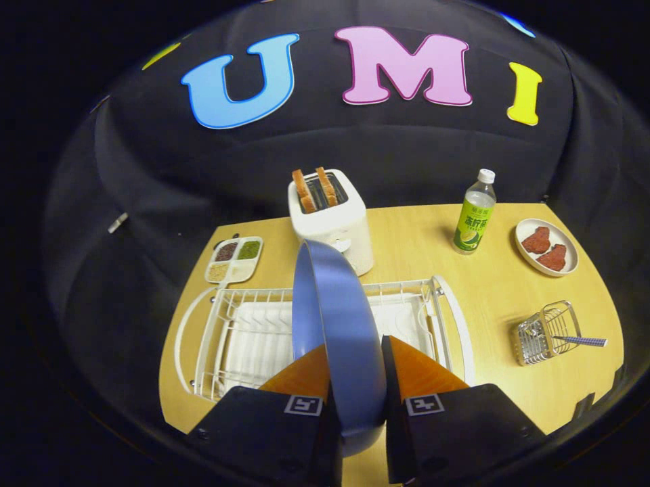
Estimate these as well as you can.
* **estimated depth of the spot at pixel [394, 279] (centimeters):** 42
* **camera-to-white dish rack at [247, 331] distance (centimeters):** 38
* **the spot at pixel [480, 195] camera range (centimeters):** 32
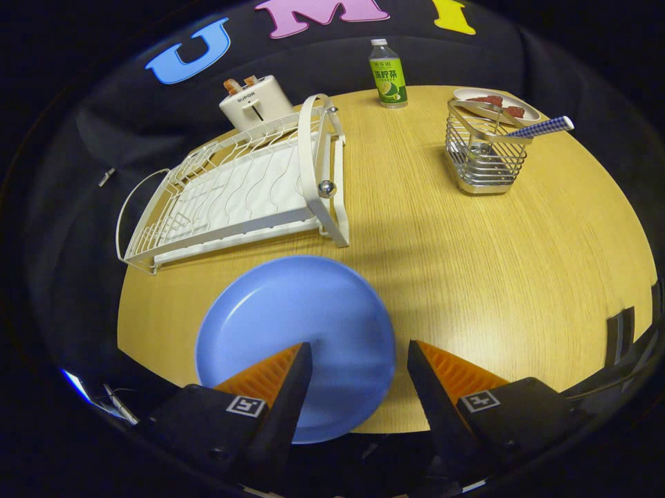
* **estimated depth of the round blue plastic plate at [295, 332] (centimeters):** 20
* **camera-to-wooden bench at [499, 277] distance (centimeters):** 17
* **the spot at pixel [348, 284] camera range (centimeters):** 20
